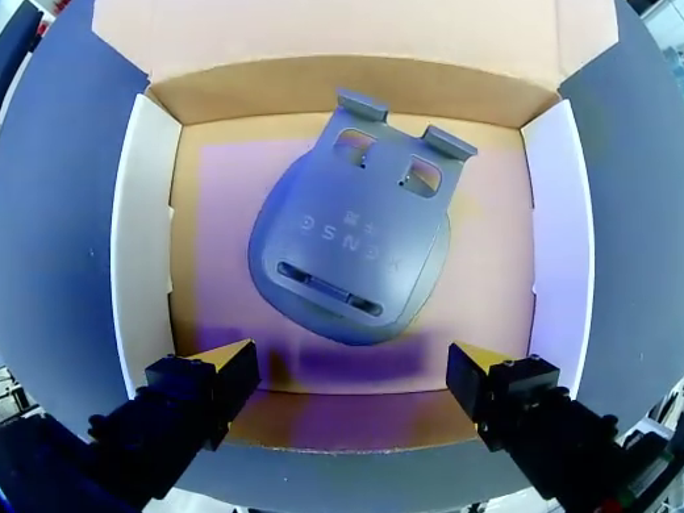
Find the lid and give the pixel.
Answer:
(324, 3)

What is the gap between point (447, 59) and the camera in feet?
0.263

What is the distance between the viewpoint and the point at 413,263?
9.8cm

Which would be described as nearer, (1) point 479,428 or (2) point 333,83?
(1) point 479,428

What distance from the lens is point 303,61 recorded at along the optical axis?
8.6 cm

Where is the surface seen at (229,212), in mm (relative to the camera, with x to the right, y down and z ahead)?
(-52, -20, 119)

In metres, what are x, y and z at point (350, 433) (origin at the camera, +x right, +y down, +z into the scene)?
(0.003, 0.070, 0.093)

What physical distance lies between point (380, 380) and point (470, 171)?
106 millimetres

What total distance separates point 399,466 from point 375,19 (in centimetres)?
20.9

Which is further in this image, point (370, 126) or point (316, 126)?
point (316, 126)

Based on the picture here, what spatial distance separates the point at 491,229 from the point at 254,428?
0.448 ft

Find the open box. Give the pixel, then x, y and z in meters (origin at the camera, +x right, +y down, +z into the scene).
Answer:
(146, 240), at (-0.093, -0.007, 0.109)

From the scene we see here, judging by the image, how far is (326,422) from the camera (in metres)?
0.100

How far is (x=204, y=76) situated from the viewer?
0.289ft

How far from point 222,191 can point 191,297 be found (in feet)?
0.175

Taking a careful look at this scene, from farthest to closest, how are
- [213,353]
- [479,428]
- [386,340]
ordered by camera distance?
[386,340]
[213,353]
[479,428]

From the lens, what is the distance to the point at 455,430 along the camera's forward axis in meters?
0.088

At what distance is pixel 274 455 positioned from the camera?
0.400 feet

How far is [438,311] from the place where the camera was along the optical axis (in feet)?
0.384

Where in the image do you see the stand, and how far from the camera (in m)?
[349, 245], 0.098 m
